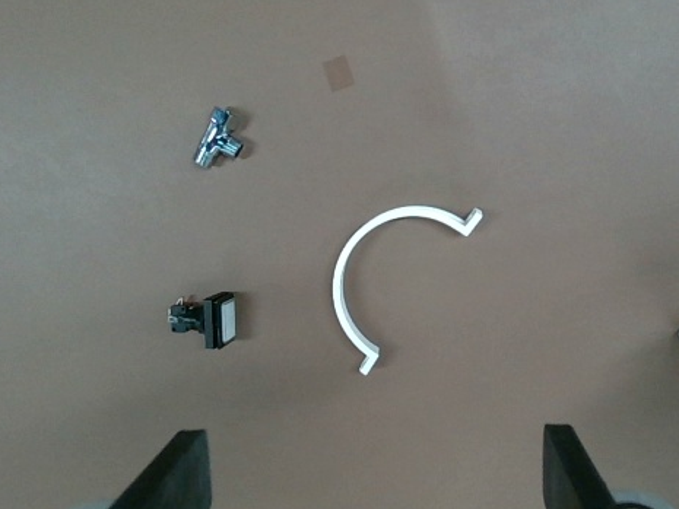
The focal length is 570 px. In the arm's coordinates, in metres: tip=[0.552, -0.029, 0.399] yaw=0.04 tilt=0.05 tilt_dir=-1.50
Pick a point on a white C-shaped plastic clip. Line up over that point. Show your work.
White C-shaped plastic clip: pixel (405, 212)
Where the gripper would land: (404, 233)
Offset right in the picture ≈ 0.002 m
Offset up in the picture ≈ 0.023 m
Picture right, in the arm's axes = (cos(yaw), sin(yaw)) = (cos(0.04), sin(0.04)) = (0.999, 0.040)
Picture up, in the arm's axes = (-sin(yaw), cos(yaw)) = (-0.040, 0.999)
Move = offset right · picture right + offset up · picture up = 0.002 · (0.999, 0.040) + 0.023 · (-0.040, 0.999) = (0.001, 0.023) m
Goal = tip + move = (0.552, -0.029) + (0.001, 0.023) = (0.553, -0.006) m
Length of the move = √(0.001² + 0.023²) = 0.023 m
Lined up before moving (within 0.02 m)? 0.023 ≥ 0.02, so no
